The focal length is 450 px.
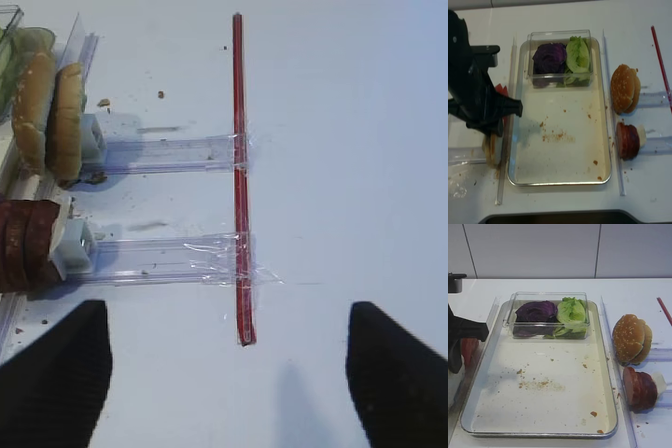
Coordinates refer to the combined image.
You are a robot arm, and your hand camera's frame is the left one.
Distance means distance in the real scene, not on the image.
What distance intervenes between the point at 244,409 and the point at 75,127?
0.219 meters

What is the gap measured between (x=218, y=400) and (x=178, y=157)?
0.651 ft

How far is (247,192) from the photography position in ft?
1.173

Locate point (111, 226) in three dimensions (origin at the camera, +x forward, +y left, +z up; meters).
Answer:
(0.344, 0.085, -0.002)

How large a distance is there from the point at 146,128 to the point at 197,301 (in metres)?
0.178

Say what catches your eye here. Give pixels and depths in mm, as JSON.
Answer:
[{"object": "desk", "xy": [376, 140], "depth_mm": 385}]

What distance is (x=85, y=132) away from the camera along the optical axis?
35.1 cm

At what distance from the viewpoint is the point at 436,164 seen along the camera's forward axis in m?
0.365

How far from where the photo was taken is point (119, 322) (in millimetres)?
300

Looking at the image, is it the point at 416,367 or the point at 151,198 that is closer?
the point at 416,367

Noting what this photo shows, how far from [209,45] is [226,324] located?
312mm

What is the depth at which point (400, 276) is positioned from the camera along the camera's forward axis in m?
0.309

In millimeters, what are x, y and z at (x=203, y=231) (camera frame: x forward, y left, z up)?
(338, 16, -5)

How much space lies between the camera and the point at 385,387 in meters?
0.095

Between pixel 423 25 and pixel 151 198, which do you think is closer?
pixel 151 198

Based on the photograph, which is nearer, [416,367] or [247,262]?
[416,367]

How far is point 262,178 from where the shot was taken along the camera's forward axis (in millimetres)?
365

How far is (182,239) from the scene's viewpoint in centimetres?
33.4
